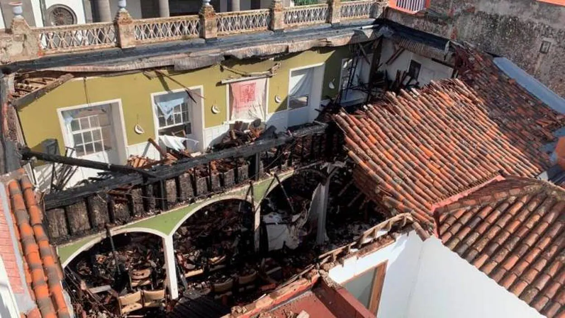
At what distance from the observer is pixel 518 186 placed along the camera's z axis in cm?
973

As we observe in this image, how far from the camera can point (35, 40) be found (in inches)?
535

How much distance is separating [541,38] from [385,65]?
724 cm

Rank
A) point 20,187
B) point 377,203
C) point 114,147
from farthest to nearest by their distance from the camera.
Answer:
1. point 114,147
2. point 377,203
3. point 20,187

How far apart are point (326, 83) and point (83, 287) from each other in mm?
13565

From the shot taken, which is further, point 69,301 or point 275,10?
point 275,10

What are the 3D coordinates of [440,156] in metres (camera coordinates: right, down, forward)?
(4.24, -0.07, 11.63)

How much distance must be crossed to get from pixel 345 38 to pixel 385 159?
987 centimetres

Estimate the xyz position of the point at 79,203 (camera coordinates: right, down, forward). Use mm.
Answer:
(-4868, 1056, 10383)

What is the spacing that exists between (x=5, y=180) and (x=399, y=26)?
58.8ft

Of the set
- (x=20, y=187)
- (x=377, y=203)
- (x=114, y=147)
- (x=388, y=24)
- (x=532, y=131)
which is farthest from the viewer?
(x=388, y=24)

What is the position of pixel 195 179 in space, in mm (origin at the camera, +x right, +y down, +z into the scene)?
(-2474, 585, 12320)

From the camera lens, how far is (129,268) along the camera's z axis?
14898 millimetres

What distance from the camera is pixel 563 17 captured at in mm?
15359

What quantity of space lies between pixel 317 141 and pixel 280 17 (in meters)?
6.67

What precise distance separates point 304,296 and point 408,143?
18.4 ft

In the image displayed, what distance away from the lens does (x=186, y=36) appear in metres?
16.3

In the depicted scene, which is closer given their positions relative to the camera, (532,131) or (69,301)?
(69,301)

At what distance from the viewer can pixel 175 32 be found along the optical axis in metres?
16.0

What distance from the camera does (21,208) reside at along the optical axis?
6629 mm

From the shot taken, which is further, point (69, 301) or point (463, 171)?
point (463, 171)

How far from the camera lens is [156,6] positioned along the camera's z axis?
70.8ft

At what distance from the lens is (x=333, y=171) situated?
15.6 meters
